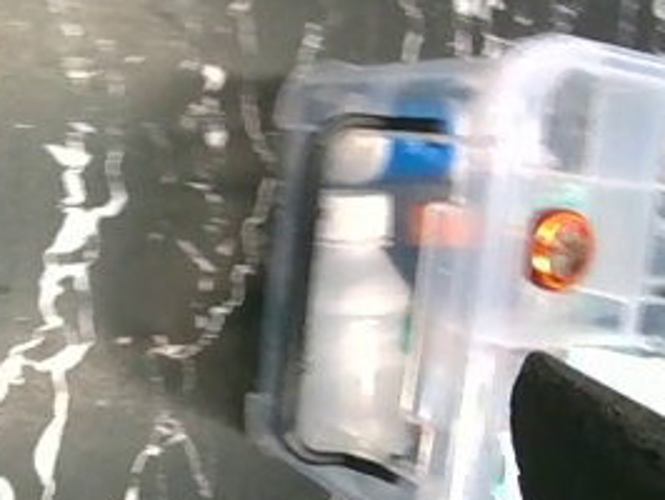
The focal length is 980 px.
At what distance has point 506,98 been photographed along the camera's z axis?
275mm

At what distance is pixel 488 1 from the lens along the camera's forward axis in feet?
1.41

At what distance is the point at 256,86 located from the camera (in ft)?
1.21

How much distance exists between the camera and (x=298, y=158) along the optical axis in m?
0.38

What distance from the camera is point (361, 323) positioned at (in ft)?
1.17

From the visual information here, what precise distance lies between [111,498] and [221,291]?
8.7 centimetres

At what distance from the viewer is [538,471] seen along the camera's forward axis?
5.43 inches

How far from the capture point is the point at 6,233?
0.32m

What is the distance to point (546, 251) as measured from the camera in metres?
0.31

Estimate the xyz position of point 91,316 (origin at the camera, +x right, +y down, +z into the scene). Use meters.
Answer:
(-0.086, 0.024, 0.343)

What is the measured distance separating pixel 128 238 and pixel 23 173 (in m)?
0.04

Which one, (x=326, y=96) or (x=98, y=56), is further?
(x=326, y=96)

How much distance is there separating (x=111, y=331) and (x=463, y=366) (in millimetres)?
134

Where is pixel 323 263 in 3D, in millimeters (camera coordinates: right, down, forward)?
(-4, 5, 356)

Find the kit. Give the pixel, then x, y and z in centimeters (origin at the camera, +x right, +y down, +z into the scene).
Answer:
[646,86], at (9.3, -4.9, 30.4)

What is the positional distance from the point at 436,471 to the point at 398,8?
197mm

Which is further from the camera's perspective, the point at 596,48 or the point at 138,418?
the point at 138,418

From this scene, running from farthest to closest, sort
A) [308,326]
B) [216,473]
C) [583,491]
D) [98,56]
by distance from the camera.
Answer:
[216,473], [308,326], [98,56], [583,491]
